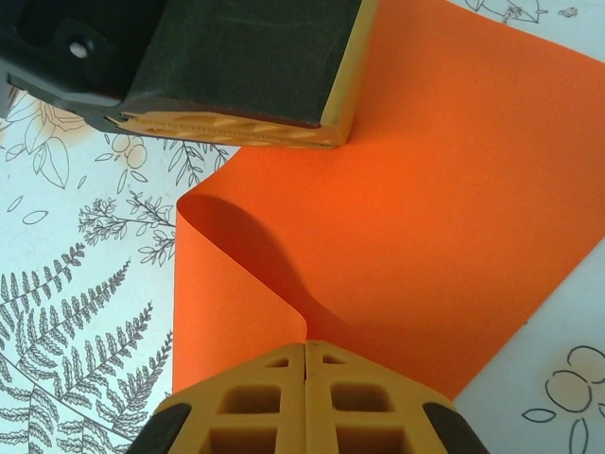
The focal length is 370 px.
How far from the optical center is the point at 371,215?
10.9cm

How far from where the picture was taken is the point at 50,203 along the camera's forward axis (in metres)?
0.146

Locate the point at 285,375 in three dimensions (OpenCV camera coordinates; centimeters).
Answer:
(-0.4, 3.0, 7.4)

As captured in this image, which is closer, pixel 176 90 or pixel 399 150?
pixel 176 90

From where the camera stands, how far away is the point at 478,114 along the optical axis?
4.18 inches

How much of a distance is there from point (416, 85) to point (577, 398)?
93 mm

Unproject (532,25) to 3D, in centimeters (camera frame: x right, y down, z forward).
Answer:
(6.8, -6.0, 10.9)

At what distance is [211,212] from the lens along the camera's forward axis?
0.121 meters

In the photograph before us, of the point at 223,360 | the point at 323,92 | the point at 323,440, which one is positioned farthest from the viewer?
the point at 223,360

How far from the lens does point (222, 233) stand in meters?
0.118

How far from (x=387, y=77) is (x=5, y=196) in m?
0.159

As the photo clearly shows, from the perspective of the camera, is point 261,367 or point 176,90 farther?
point 261,367

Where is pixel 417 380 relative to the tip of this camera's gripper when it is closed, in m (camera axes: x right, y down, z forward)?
(0.029, 0.006, 0.003)

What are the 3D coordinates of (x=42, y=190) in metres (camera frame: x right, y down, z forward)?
(-0.106, -0.014, 0.149)

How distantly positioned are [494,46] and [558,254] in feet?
0.207

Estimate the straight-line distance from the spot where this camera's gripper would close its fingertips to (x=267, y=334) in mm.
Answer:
15

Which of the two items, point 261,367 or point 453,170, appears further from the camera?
point 453,170

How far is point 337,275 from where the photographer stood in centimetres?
10.8

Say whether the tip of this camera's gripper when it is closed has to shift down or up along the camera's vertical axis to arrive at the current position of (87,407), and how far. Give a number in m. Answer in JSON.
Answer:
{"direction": "down", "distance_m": 0.026}

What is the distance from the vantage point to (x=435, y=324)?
0.321ft

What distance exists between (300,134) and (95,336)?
0.330 ft

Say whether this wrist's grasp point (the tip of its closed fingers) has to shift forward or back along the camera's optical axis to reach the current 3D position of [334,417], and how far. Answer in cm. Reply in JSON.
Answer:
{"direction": "back", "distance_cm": 3.3}

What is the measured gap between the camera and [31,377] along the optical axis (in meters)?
0.131

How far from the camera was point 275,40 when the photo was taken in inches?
2.63

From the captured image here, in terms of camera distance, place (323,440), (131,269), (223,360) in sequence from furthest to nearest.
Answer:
(131,269), (223,360), (323,440)

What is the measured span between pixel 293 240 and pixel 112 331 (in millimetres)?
70

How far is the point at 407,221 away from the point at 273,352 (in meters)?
0.052
